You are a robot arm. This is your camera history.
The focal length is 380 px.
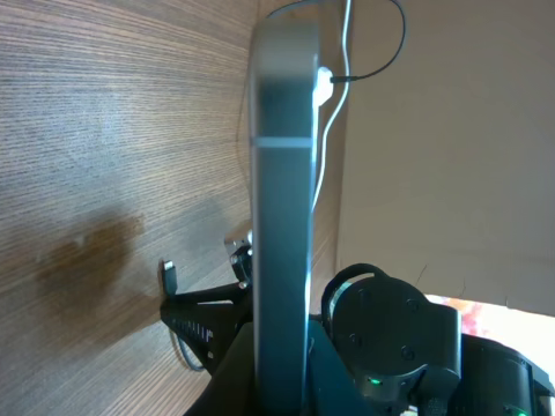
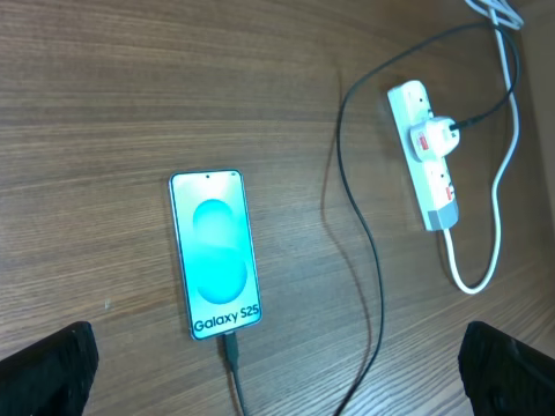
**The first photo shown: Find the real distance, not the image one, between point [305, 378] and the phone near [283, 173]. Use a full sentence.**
The actual distance between point [305, 378] and the phone near [283, 173] is close to 3.8 centimetres.

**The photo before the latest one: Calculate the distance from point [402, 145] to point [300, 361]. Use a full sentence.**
The real-world distance between point [402, 145] and point [300, 361] is approximately 90.1 centimetres.

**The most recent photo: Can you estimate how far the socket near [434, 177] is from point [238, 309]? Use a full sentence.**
The direct distance between point [238, 309] and the socket near [434, 177] works out to 32.3 centimetres.

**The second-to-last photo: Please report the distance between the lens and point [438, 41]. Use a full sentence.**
Looking through the camera, point [438, 41] is about 81.7 centimetres away.

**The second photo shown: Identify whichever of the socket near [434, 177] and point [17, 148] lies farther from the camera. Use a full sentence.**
In terms of distance to the camera, between the socket near [434, 177] and point [17, 148] the larger belongs to the socket near [434, 177].

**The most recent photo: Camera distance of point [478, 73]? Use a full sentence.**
The depth of point [478, 73] is 64.6 centimetres.

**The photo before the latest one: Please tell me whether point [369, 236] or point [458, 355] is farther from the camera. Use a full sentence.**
Comparing how far point [369, 236] and point [458, 355] are from the camera, the farther is point [369, 236].

